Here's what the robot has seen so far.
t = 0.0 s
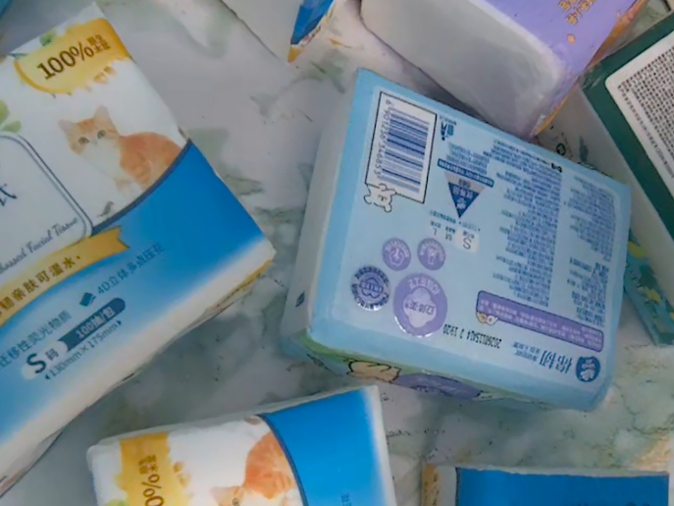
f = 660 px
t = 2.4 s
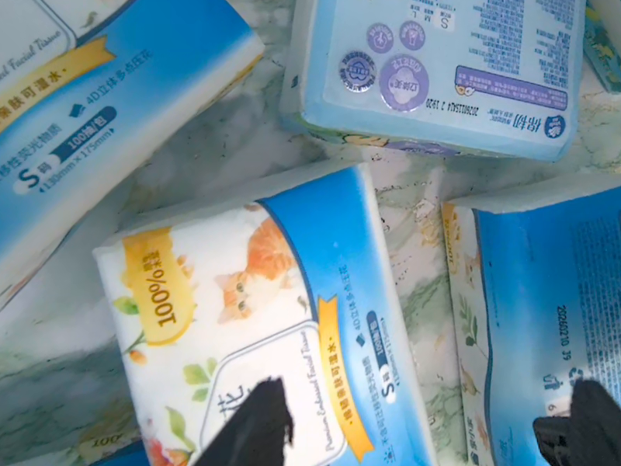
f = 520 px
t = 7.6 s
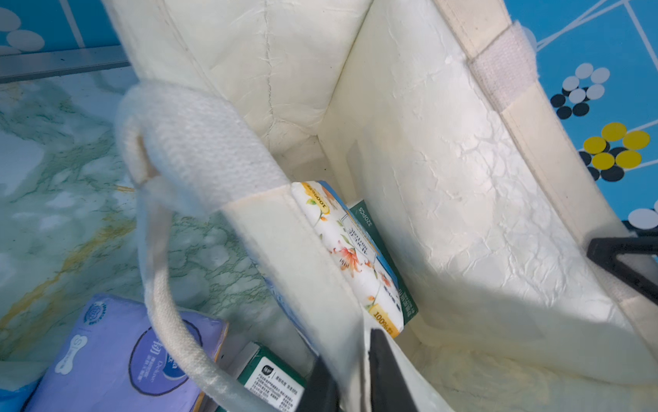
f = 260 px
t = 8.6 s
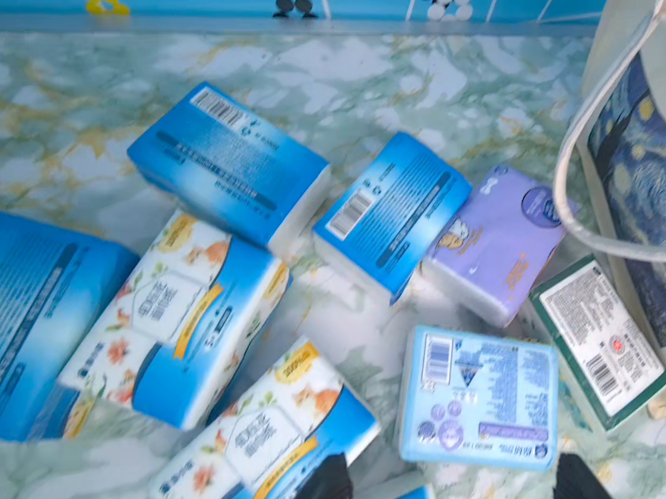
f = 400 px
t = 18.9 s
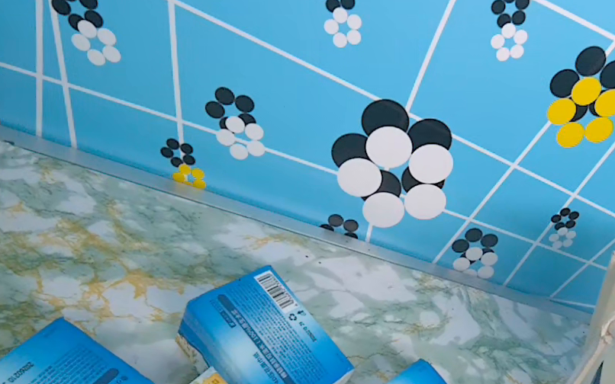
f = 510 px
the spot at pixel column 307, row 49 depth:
57 centimetres.
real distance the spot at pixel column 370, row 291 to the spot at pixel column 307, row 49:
27 centimetres.
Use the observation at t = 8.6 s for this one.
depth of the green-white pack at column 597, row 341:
33 centimetres.
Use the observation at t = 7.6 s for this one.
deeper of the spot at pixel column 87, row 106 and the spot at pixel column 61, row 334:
The spot at pixel column 87, row 106.
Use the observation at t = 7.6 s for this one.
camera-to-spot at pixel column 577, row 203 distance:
17 centimetres.
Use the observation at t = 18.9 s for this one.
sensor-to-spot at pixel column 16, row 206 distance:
57 centimetres.
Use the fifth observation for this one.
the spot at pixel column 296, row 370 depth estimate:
45 centimetres.
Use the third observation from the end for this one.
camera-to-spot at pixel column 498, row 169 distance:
17 centimetres.
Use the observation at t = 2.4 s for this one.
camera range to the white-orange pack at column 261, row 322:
19 centimetres.
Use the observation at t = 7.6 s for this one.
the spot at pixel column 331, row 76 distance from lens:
24 centimetres.
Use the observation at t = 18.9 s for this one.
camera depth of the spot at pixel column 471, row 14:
52 centimetres.
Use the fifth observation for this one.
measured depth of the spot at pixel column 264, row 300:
49 centimetres.
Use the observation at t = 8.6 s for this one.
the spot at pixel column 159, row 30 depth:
51 centimetres.
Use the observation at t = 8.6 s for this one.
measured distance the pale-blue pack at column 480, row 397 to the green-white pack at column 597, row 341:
13 centimetres.
